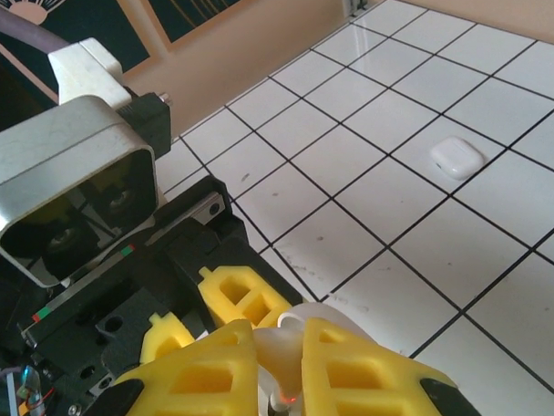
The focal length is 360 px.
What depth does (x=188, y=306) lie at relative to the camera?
5.80 inches

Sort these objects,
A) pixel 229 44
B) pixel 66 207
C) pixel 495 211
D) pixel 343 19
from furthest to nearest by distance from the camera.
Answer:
1. pixel 343 19
2. pixel 229 44
3. pixel 495 211
4. pixel 66 207

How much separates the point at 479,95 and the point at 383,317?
34.9cm

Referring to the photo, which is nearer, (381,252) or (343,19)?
(381,252)

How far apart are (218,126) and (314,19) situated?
33.6cm

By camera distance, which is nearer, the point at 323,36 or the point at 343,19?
the point at 323,36

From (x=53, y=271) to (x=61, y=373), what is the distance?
0.176 feet

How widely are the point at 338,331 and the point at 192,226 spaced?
82mm

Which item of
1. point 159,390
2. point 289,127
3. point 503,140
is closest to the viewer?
point 159,390

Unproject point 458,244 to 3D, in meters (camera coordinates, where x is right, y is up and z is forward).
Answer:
(0.197, -0.040, 0.390)

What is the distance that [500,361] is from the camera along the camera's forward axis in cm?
31.8

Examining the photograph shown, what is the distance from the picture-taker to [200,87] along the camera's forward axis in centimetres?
69.1

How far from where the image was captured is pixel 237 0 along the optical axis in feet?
2.113

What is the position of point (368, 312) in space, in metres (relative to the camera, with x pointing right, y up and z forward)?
(0.095, -0.109, 0.375)

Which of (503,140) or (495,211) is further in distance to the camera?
(503,140)

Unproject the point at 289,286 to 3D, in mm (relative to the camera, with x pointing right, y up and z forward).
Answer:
(5, -29, 135)

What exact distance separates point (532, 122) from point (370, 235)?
0.840 ft

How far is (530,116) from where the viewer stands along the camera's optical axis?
1.510 feet

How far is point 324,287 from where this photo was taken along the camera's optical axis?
0.404 m

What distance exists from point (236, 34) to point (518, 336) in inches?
25.14

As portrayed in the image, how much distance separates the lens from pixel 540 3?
510 millimetres

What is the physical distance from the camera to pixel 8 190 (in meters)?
0.076

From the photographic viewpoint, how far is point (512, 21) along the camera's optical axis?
555 mm
